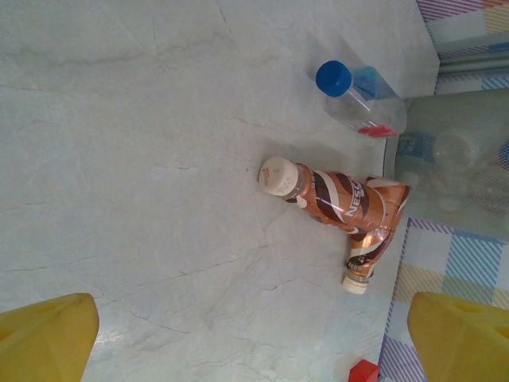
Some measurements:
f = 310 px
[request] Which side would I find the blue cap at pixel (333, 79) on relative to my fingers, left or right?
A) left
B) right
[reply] B)
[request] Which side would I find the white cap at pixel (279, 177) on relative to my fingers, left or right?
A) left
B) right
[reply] B)
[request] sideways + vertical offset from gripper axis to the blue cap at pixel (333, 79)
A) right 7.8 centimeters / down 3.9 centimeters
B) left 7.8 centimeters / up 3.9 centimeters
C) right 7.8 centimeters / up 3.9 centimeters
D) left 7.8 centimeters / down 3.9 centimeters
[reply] C)
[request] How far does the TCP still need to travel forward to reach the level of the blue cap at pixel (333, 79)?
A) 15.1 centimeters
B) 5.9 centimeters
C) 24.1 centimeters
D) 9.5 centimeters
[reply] C)
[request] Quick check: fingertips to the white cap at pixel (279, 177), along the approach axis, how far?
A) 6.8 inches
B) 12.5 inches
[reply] A)
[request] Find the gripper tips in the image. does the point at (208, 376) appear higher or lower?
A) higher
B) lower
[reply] B)
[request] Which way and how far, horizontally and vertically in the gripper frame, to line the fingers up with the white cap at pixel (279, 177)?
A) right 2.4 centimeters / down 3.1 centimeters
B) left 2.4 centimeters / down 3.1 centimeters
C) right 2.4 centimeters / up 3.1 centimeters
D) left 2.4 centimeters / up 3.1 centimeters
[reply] A)
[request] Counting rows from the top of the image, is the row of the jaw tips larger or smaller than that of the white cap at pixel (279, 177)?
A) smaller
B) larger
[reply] B)
